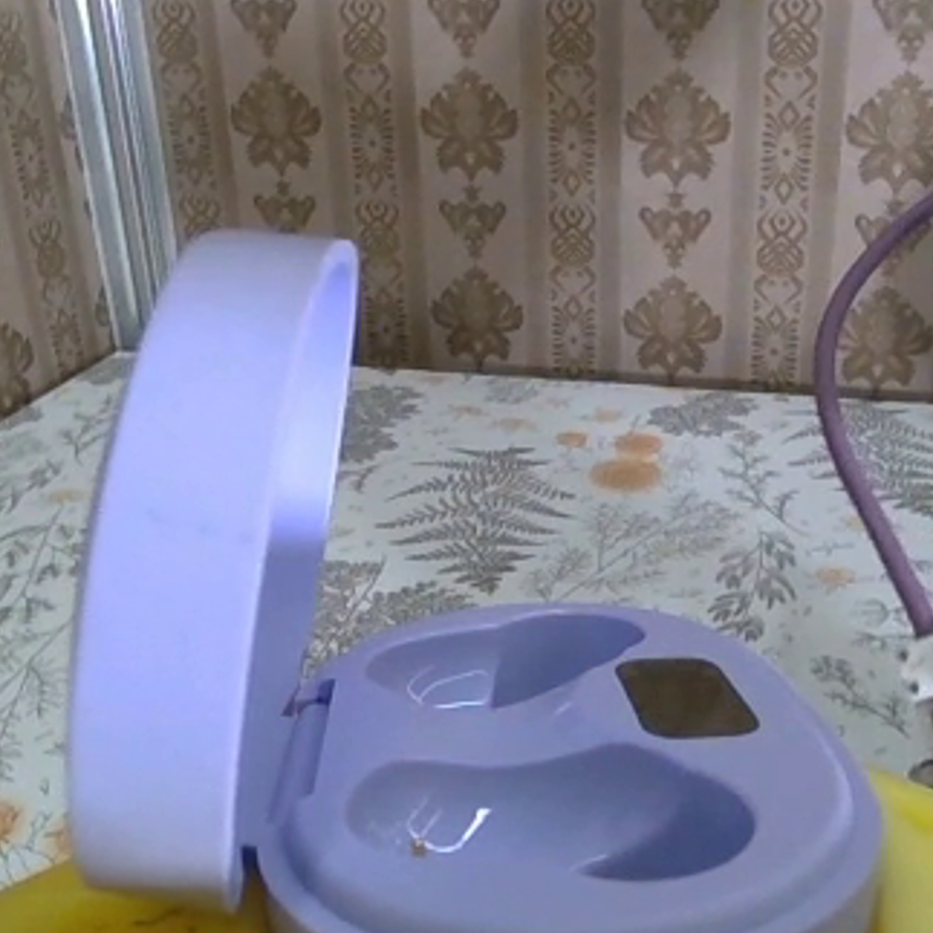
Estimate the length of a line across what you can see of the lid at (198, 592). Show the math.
True span ≈ 3.7 cm
Endpoints: (153, 893), (252, 233)
Apparent span = √((252 - 153)² + (893 - 233)²) = 667 px
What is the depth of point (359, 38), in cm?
75.3
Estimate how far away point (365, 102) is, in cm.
76.9
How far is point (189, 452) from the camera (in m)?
0.054
